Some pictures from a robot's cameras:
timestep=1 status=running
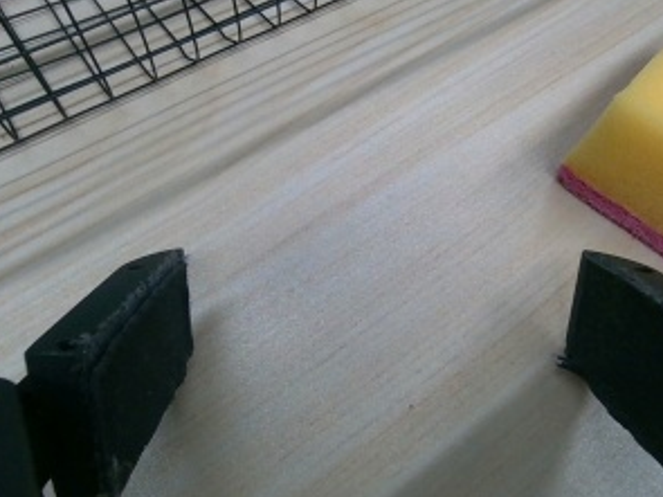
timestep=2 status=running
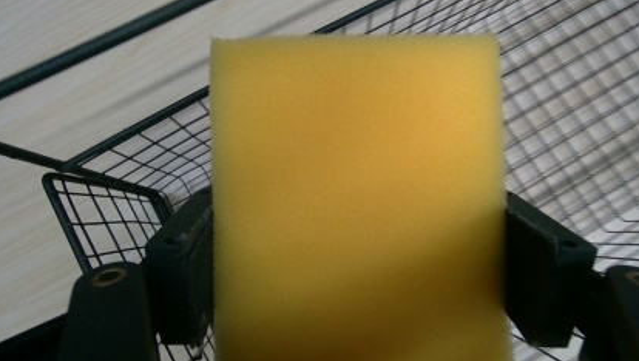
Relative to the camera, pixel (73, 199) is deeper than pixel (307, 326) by 0.123 m.
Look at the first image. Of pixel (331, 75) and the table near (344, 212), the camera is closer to the table near (344, 212).
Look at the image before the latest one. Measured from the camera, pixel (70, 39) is 0.149 m away.
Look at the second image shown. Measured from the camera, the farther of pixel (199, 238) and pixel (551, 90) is pixel (551, 90).
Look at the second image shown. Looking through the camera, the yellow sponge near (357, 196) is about 0.074 m away.
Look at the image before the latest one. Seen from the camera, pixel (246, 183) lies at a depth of 0.126 m.
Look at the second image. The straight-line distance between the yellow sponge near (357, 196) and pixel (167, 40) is 0.193 m.
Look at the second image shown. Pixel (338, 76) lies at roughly 0.073 m from the camera.
